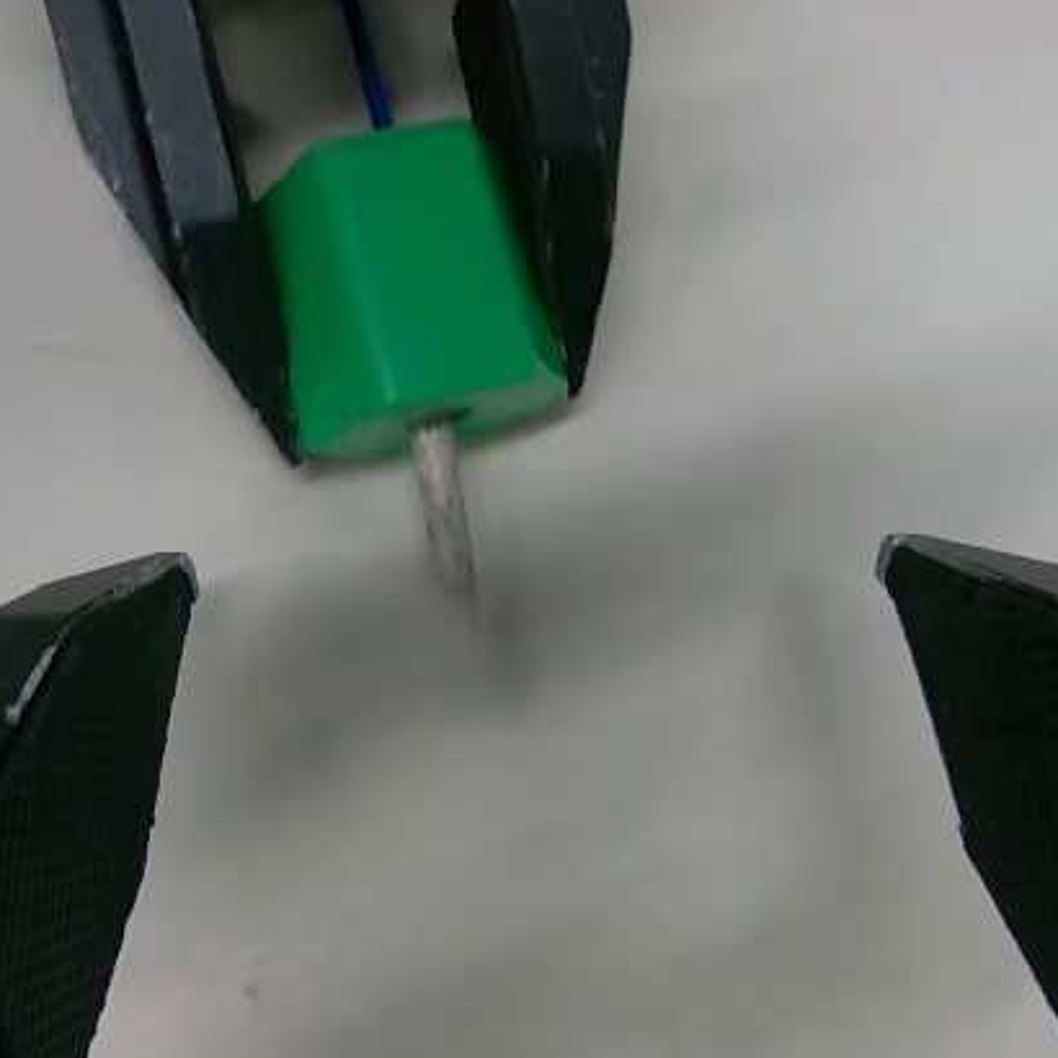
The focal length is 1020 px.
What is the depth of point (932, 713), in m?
0.09
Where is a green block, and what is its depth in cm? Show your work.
Position in the image: (411, 305)
Endpoints: (378, 131), (436, 417)
Span in the image = √((436 − 378)² + (417 − 131)²) = 292 px
True span ≈ 3.1 cm
Distance from the camera = focal length × true span / span in the image = 1020 × 3.1 / 292 = 10.8 cm
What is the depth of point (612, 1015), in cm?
11.7
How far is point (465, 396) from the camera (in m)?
0.11
